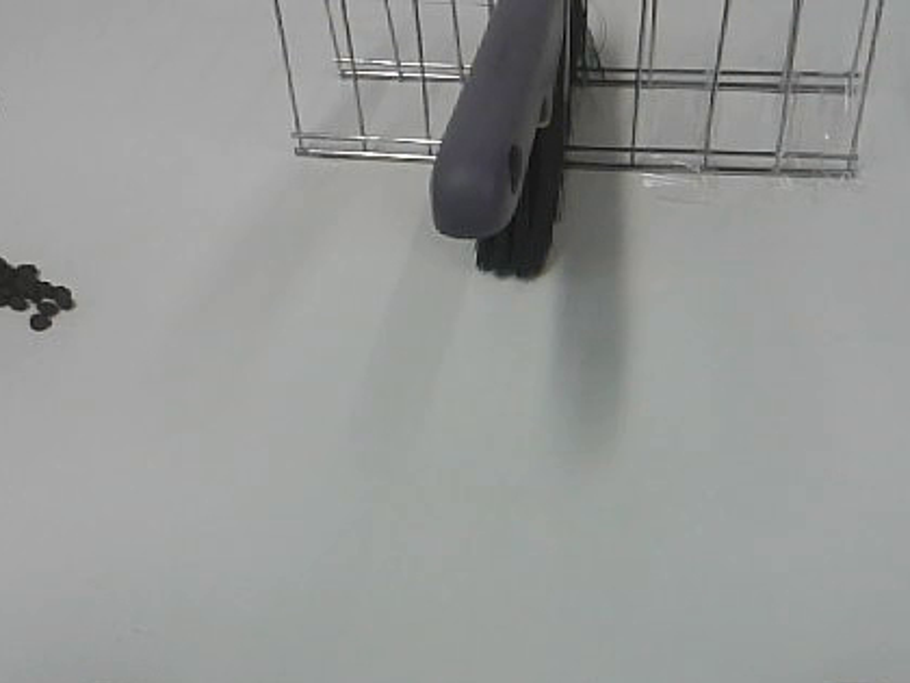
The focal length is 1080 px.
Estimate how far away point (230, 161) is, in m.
0.60
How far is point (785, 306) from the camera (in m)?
0.50
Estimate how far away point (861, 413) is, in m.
0.46
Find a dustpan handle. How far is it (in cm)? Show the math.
Pixel: (503, 107)
Edges: (459, 100), (536, 129)
Apparent size = sqrt((536 - 459)^2 + (129 - 100)^2) = 82 px
Actual size: about 2.8 cm
Depth = focal length * actual size / apparent size = 1080 * 2.8 / 82 = 36.9 cm
